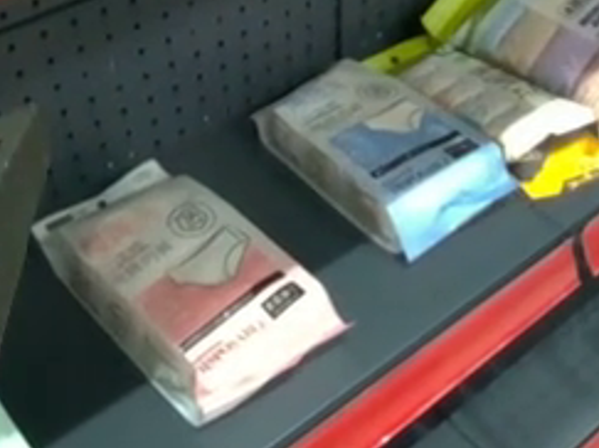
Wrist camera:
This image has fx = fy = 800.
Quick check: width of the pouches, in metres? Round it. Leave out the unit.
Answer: 0.12
